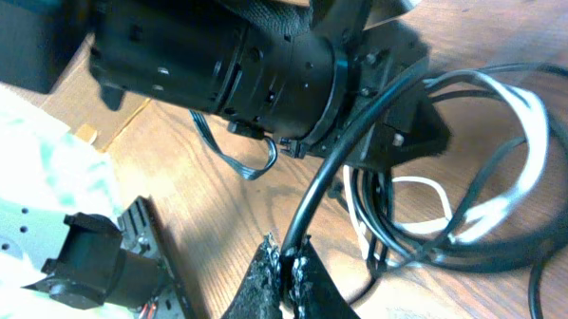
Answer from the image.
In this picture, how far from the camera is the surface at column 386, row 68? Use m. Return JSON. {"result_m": 0.129}
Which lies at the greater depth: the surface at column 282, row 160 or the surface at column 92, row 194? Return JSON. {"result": "surface at column 92, row 194"}
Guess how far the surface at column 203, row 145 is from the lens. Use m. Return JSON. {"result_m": 0.570}
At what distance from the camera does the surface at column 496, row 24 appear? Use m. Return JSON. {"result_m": 0.362}
